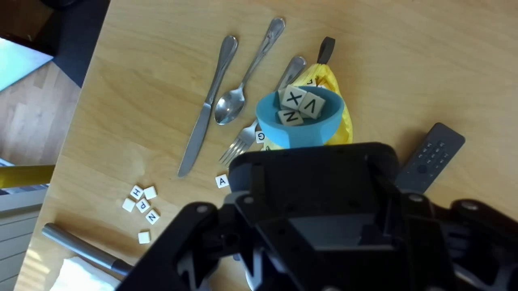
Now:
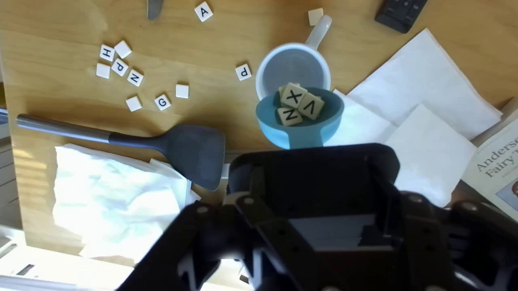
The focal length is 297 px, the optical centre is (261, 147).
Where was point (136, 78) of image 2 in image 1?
[153, 218]
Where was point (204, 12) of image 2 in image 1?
[222, 181]
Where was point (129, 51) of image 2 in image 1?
[154, 195]
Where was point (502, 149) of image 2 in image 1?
out of view
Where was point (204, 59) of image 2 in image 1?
hidden
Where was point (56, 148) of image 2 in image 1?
[64, 259]
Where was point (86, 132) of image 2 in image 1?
[95, 254]
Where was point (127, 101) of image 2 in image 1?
[139, 234]
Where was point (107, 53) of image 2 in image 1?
[137, 193]
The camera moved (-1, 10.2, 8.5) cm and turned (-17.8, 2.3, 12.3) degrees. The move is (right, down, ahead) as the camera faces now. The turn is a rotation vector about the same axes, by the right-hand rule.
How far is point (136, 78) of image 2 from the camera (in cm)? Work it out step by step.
Match in image 1: (153, 218)
Lens distortion: small
Without the rotation = (153, 218) rotated by (17.8, -2.3, -12.3) degrees = (151, 147)
Shift in y = 147 - 78 = 69 px
Pixels from centre = 147 - 147 = 0 px
Depth = (focal length × move down - pixels from centre × move ahead) / shift = (297 × 10.2 - 0 × 8.5) / 69 = (3029.4 - 0) / 69 = 3029.4 / 69 = 43.9 cm
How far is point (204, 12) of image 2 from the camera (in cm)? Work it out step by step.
Match in image 1: (222, 181)
Lens distortion: small
Without the rotation = (222, 181) rotated by (17.8, -2.3, -12.3) degrees = (208, 98)
Shift in y = 98 - 12 = 86 px
Pixels from centre = 98 - 147 = -49 px
Depth = (focal length × move down - pixels from centre × move ahead) / shift = (297 × 10.2 - (-49) × 8.5) / 86 = (3029.4 - (-416.5)) / 86 = 3445.9 / 86 = 40.1 cm
